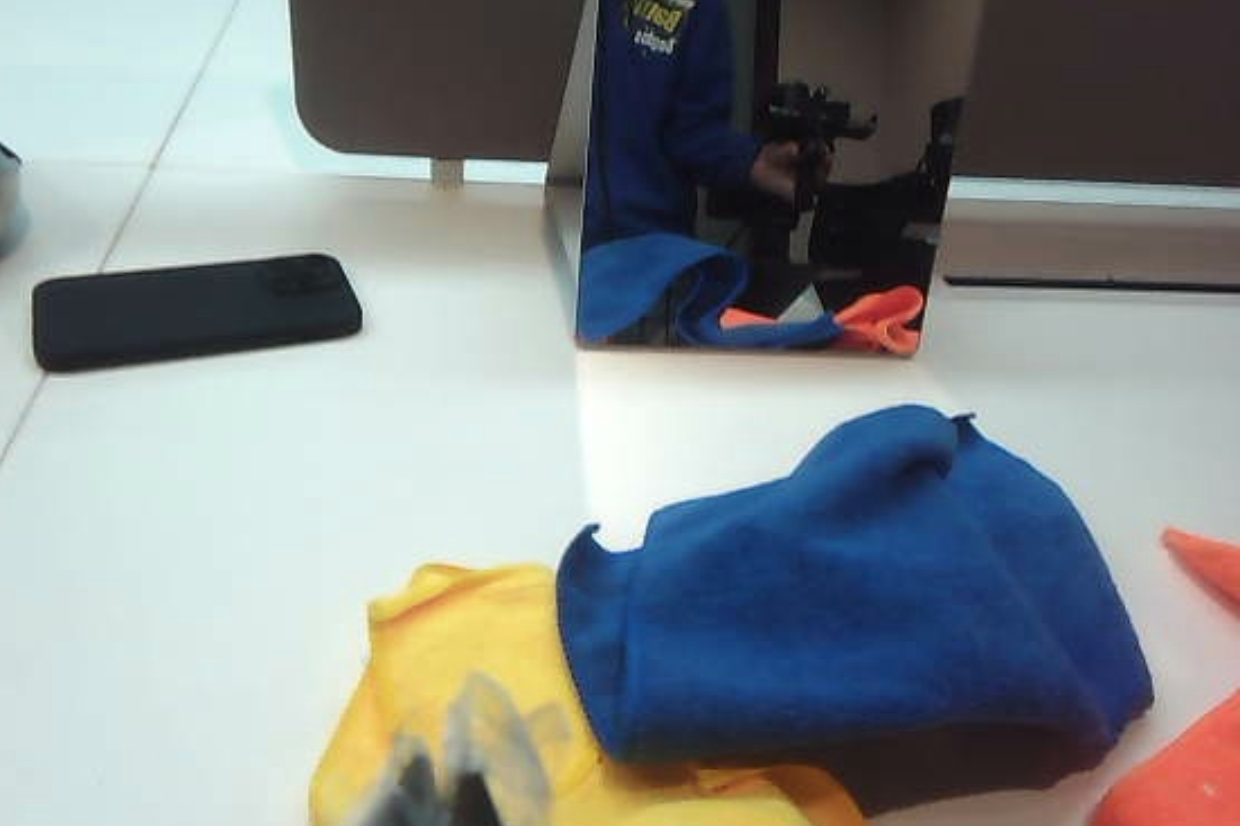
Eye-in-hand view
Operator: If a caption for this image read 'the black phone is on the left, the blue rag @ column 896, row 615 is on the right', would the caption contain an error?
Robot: no
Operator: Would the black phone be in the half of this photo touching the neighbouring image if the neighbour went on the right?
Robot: no
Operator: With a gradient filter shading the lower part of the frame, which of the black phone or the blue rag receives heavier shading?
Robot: the blue rag
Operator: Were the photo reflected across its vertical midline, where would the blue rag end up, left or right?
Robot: left
